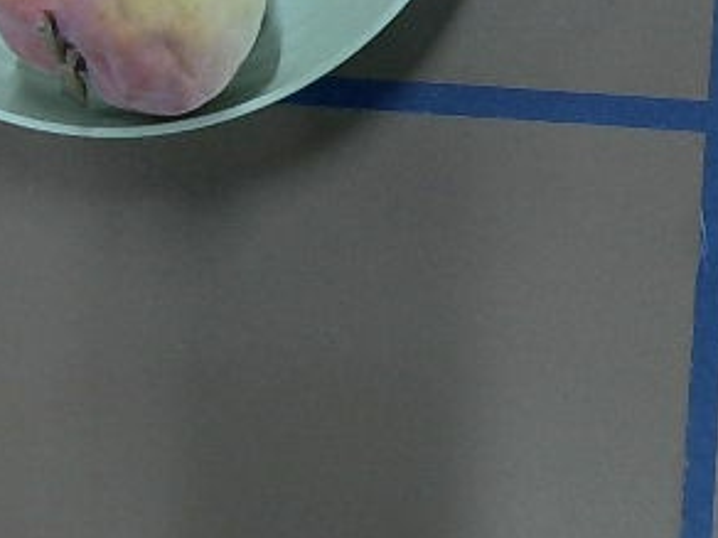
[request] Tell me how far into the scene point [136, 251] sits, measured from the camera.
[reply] Around 38.4 cm.
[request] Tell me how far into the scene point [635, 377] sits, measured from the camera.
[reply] Around 36.3 cm.
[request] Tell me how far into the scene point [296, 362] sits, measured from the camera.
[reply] Around 37.8 cm.
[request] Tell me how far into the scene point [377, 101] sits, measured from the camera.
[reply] Around 37.1 cm.
